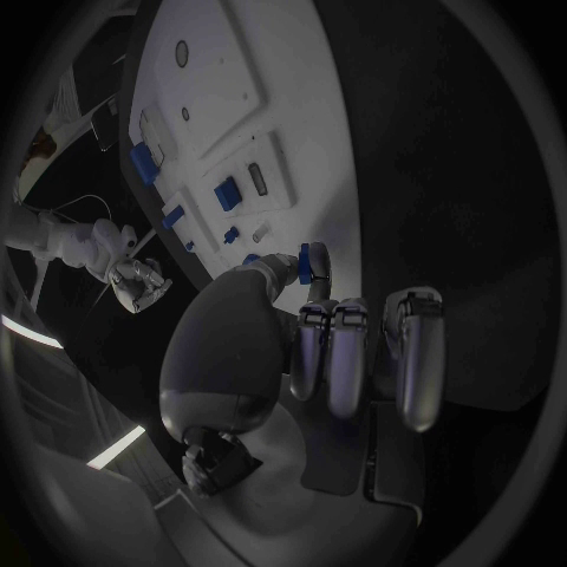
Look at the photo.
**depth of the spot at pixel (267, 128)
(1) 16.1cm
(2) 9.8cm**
2

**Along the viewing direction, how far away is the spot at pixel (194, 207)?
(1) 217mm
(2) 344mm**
1

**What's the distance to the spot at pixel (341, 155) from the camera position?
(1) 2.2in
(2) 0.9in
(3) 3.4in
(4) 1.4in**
3

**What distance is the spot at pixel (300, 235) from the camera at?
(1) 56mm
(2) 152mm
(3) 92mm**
2

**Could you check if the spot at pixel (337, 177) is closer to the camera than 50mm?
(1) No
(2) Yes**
1

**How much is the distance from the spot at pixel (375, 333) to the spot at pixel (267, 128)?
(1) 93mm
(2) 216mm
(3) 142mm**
2

